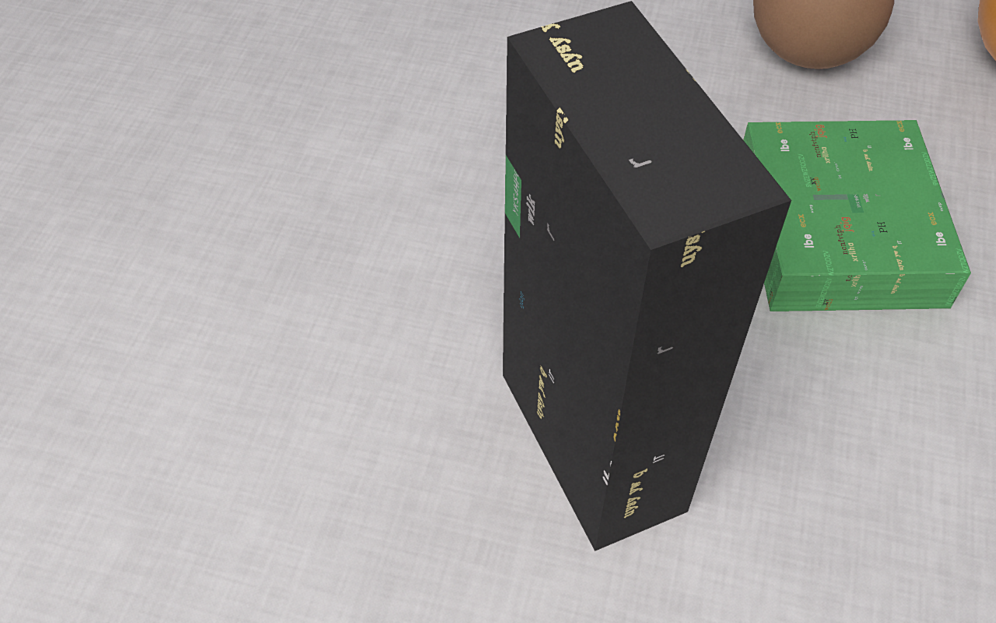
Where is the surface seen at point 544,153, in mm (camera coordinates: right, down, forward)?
(13, -44, 302)

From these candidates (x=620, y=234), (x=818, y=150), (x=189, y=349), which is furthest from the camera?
(x=818, y=150)

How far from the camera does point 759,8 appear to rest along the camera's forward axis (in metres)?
0.526

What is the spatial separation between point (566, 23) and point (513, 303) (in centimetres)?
11.6

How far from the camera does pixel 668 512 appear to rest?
395 millimetres

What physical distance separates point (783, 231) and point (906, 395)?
8.3 cm

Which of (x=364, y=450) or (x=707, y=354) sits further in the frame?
(x=364, y=450)

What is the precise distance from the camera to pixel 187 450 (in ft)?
1.376

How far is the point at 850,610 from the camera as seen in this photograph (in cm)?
38.3

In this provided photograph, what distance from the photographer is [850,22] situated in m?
0.503

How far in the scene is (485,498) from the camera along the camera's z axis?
0.408 m

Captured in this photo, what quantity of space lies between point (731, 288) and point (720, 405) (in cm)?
6.6

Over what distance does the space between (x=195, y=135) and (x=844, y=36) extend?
31.2 centimetres

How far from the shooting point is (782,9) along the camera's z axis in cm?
51.1

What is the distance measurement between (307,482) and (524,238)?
136mm

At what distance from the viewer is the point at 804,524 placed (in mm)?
402

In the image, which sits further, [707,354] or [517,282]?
[517,282]

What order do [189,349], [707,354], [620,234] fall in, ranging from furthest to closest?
[189,349], [707,354], [620,234]

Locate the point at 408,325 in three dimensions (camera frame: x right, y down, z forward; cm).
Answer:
(-3.8, 0.6, 45.5)

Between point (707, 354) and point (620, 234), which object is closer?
point (620, 234)

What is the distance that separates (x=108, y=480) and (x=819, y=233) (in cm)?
30.2

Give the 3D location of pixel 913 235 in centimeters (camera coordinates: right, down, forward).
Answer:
(17.3, -3.2, 45.1)

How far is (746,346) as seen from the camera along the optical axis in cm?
44.9
